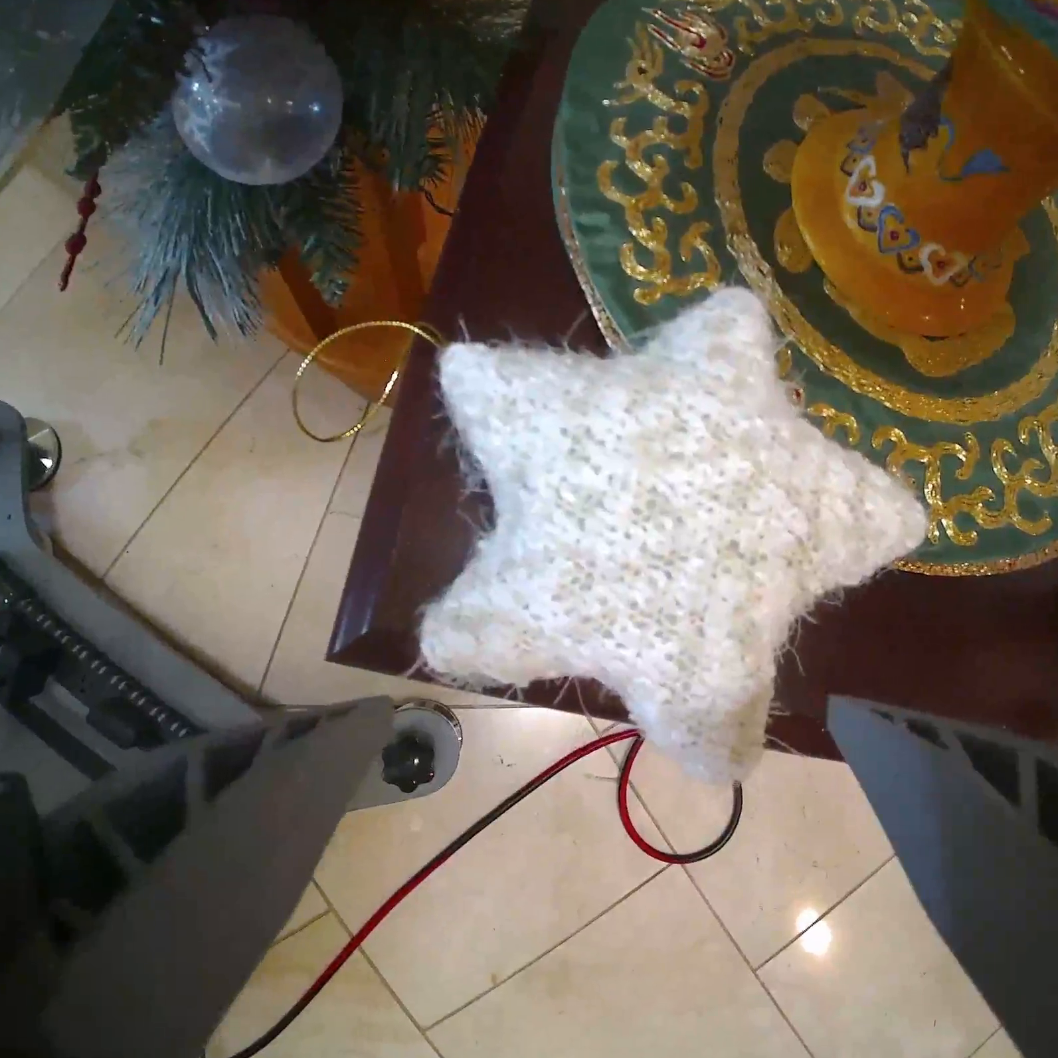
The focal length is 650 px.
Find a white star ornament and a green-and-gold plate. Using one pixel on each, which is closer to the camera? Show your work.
White star ornament: pixel (654, 523), depth: about 13.4 cm
Green-and-gold plate: pixel (627, 182), depth: about 19.4 cm
Comparison: 13.4 < 19.4
Closer to the camera: white star ornament
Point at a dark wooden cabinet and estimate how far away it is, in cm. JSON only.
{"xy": [921, 643], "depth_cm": 19.5}
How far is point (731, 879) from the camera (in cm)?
84.8
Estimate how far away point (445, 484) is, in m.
0.17
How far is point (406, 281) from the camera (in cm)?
63.2
